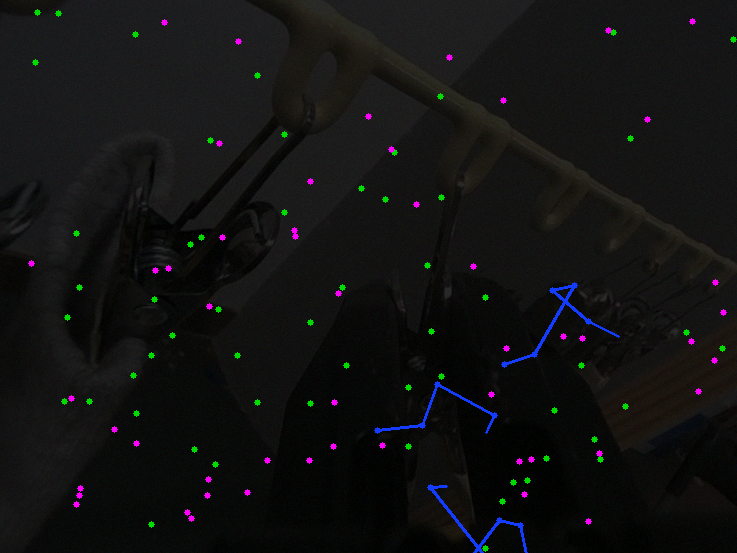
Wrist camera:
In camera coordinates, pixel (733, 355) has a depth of 0.464 metres.
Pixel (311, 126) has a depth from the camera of 0.114 metres.
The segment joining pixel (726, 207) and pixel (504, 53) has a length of 0.432 metres.
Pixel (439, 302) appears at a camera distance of 0.093 metres.
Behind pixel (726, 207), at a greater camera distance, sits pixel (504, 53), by 0.262 metres.
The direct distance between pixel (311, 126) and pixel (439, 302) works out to 0.048 metres.
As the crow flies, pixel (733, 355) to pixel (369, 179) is 0.682 metres.
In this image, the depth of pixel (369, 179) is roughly 1.011 metres.
